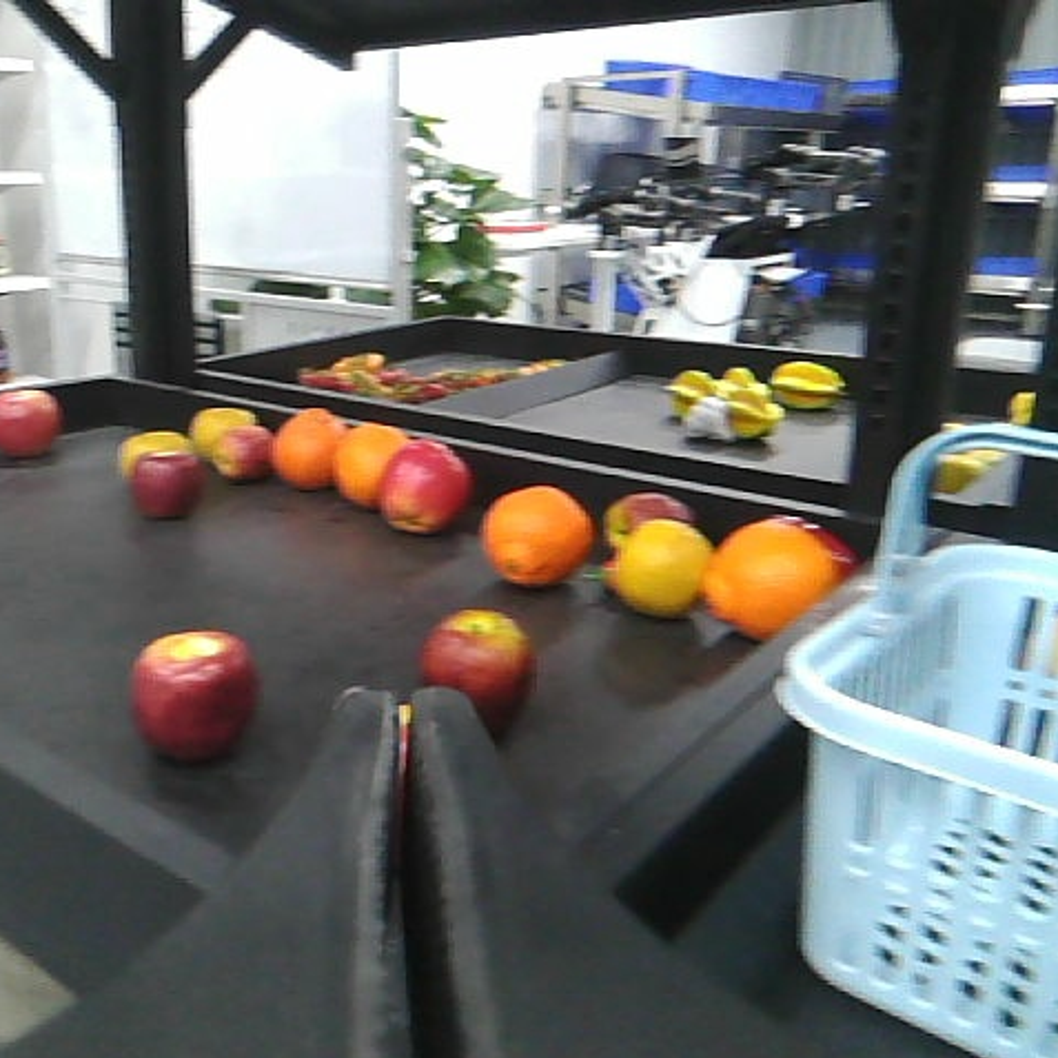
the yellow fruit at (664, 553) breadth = 7.1 centimetres
